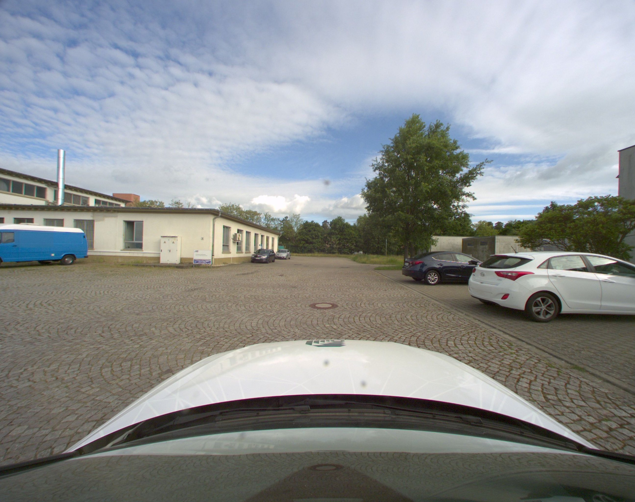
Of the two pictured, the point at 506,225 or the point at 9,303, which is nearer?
the point at 9,303

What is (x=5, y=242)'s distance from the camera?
1281 cm

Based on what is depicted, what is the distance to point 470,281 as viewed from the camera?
6.27m

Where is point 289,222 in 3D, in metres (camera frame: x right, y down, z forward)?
(-9.13, -7.64, 67.36)

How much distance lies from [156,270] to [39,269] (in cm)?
510

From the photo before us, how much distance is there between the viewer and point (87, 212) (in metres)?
18.3

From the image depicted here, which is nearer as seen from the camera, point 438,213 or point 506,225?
point 438,213

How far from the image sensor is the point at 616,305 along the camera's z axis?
490 centimetres

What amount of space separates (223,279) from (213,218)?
867 cm

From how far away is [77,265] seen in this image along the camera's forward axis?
1512cm

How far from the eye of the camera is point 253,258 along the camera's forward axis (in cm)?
2354

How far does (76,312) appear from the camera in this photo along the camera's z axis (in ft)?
18.2

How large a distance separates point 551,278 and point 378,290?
15.7 feet

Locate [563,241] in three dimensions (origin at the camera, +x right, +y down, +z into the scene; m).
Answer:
(12.83, -0.44, 12.62)

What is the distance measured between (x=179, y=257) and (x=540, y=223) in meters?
22.4

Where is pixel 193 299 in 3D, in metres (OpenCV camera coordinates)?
(-3.83, 1.47, 7.08)

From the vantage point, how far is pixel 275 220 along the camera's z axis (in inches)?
2764

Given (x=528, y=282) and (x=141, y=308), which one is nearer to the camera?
(x=528, y=282)

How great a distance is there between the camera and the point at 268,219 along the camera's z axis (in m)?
67.5

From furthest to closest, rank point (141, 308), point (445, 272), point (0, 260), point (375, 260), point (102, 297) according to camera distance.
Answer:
point (375, 260), point (0, 260), point (445, 272), point (102, 297), point (141, 308)

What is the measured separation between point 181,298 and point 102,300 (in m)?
2.06

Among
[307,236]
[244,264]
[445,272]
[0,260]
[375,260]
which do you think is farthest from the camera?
[307,236]

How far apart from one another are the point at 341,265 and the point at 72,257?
2035 cm
